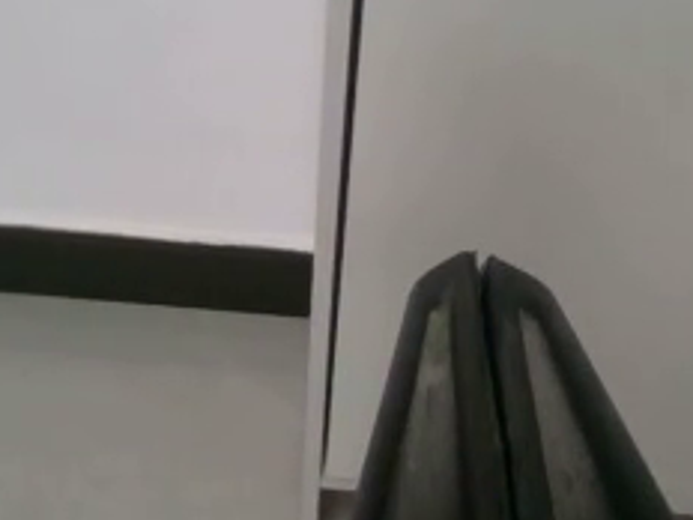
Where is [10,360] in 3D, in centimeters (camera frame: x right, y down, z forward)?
(-22.7, 6.8, 66.5)

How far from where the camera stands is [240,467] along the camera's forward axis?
2.033 ft

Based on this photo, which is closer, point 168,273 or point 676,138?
point 676,138

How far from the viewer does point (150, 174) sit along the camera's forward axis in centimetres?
64.1

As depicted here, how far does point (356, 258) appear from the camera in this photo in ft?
1.236

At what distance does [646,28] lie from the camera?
1.006 feet

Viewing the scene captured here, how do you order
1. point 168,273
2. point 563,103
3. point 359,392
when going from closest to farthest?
point 563,103
point 359,392
point 168,273

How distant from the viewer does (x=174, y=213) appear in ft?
2.158

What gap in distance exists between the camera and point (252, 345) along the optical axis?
0.679 metres

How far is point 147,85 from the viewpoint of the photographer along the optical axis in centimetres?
60.2

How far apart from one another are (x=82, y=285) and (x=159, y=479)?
0.518 feet

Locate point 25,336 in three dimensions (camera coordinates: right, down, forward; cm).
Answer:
(-22.0, 5.3, 67.7)

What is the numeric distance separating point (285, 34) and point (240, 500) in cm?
28.4

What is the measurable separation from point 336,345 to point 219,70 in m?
0.243

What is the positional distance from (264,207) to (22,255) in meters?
0.171

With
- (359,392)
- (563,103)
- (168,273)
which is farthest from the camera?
(168,273)

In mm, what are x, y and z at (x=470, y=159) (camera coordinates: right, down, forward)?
(44, -35, 344)

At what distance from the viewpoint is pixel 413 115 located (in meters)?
0.333

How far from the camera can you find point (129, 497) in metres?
0.603

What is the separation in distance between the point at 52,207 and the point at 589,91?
0.436 m

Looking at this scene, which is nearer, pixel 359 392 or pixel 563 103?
pixel 563 103

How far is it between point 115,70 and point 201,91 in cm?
5.2
